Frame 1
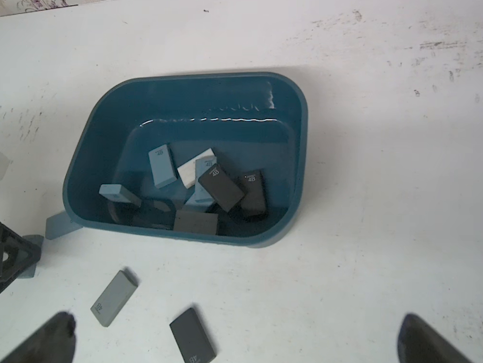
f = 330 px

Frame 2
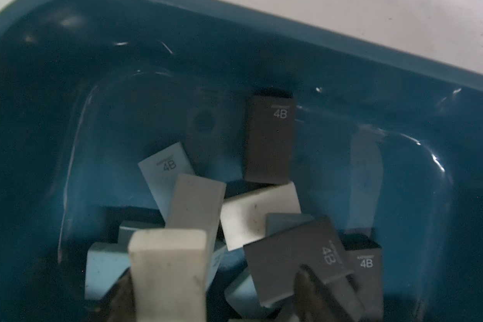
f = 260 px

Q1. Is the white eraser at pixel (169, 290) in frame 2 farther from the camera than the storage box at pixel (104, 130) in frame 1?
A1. no

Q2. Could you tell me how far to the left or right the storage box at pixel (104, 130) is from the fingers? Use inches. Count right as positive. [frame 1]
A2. -5.9

